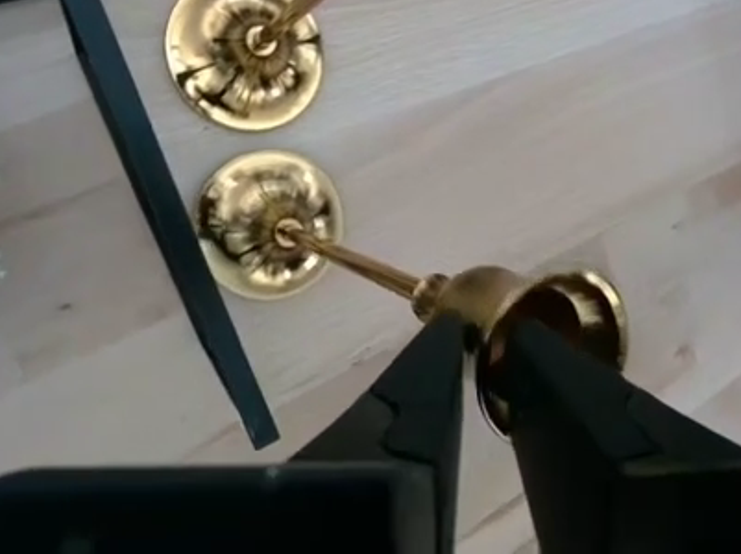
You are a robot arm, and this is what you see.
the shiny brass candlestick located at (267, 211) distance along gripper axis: 145mm.
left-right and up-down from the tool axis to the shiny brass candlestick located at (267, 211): Left by 77mm and down by 25mm.
